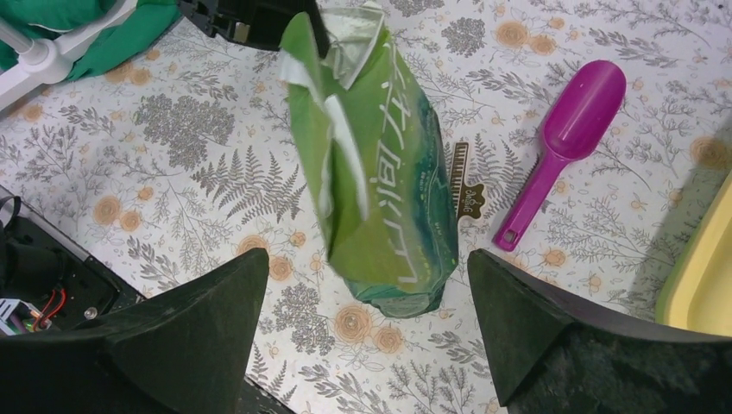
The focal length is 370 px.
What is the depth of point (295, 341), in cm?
40.7
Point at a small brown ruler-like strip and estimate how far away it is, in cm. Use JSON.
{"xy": [469, 200], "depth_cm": 41.5}
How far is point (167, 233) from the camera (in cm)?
46.4
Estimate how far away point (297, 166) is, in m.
0.467
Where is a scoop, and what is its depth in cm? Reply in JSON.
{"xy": [588, 103], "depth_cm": 38.3}
